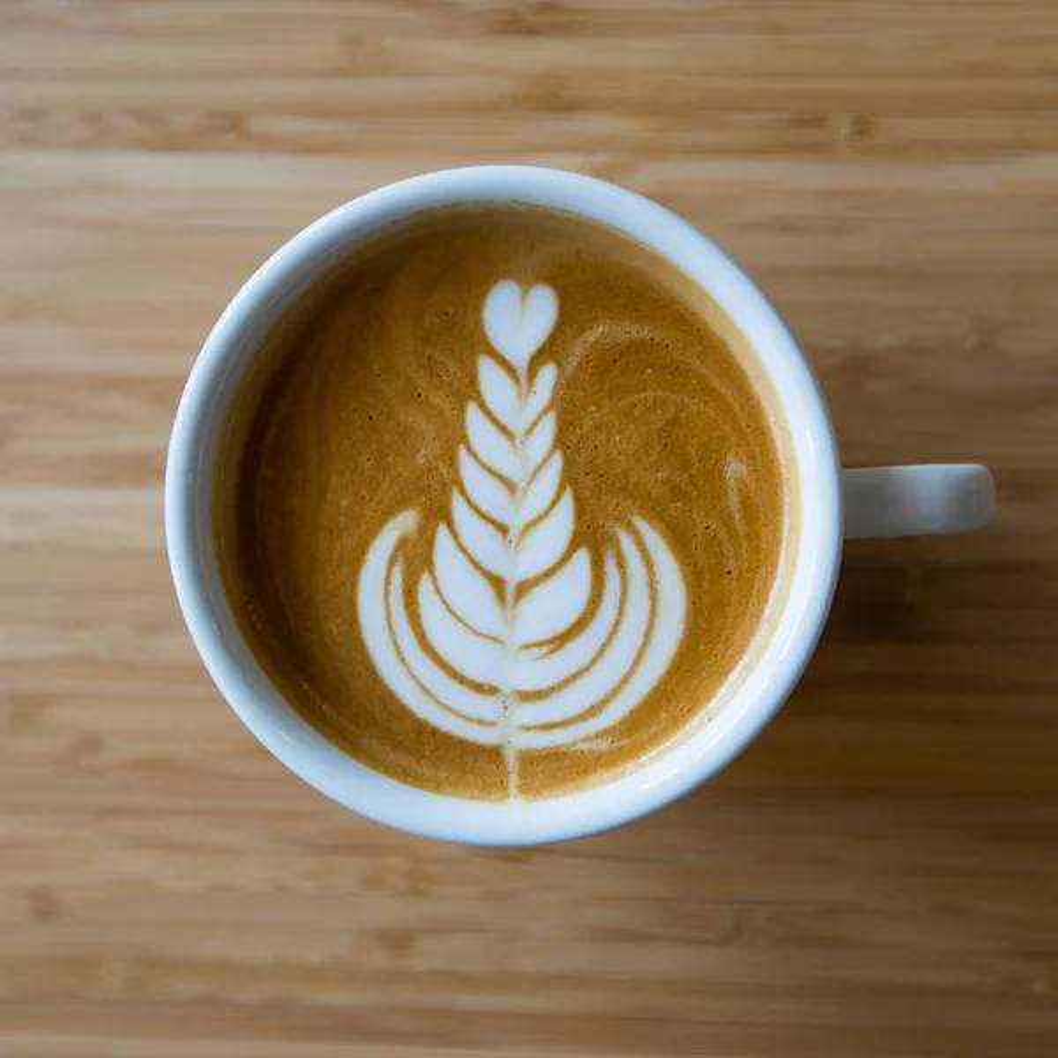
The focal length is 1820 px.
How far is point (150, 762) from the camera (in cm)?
31.3
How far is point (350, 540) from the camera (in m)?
0.286
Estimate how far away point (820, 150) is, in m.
0.305
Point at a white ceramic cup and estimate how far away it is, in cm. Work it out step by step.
Position in the image: (801, 568)
Opposite edges: (166, 505), (984, 526)
Apparent size = √((984 − 166)² + (526 − 505)²) = 818 px
Real size ≈ 12.1 cm
Distance = focal length × real size / apparent size = 1820 × 12.1 / 818 = 26.9 cm
